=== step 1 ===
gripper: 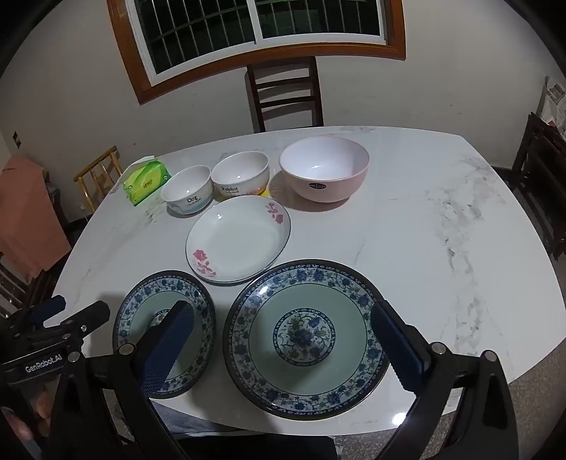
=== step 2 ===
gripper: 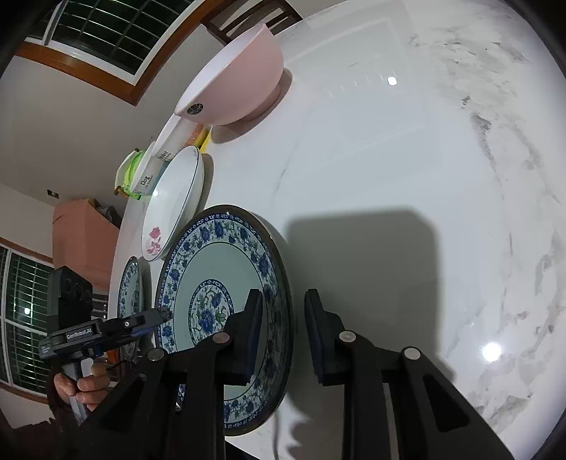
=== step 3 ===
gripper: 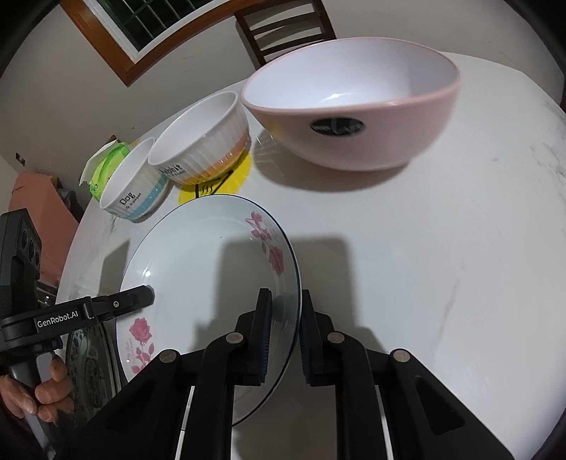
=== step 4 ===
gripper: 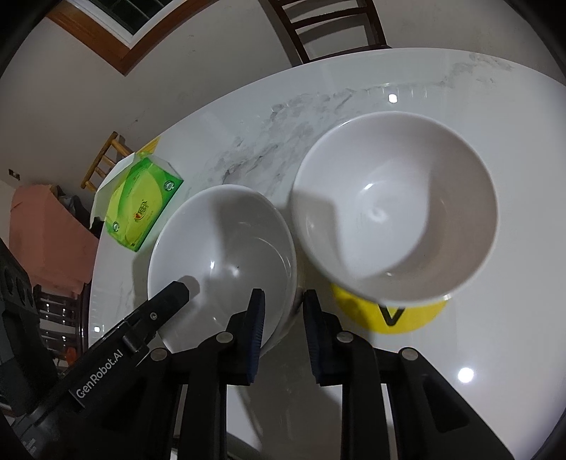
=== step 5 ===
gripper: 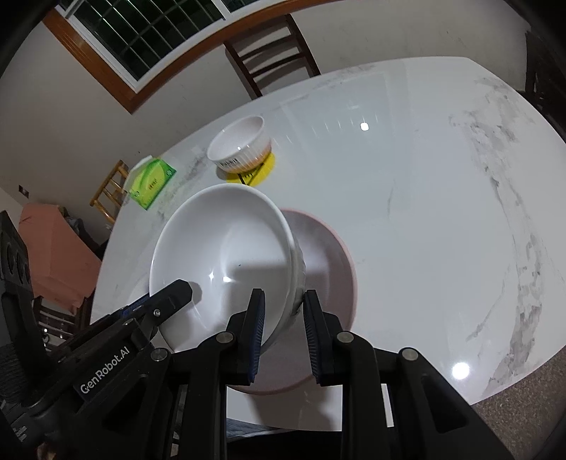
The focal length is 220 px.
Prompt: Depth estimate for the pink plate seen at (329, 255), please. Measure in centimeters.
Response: 15.4

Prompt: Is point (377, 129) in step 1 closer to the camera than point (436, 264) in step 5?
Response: Nope.

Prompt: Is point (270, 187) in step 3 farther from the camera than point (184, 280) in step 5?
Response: Yep.

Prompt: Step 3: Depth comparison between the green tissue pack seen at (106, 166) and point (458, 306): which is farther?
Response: green tissue pack seen at (106, 166)

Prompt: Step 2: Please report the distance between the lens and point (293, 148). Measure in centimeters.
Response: 17.8

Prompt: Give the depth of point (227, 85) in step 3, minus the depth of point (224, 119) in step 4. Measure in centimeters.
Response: 54.1

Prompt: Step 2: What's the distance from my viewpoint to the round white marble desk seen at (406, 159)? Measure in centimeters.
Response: 11.3

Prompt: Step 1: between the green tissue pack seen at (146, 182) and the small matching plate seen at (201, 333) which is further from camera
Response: green tissue pack

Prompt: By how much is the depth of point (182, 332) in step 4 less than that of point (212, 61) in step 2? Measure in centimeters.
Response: 8.3

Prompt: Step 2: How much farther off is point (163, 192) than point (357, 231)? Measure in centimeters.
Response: 20.0

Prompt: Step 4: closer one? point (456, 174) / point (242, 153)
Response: point (456, 174)

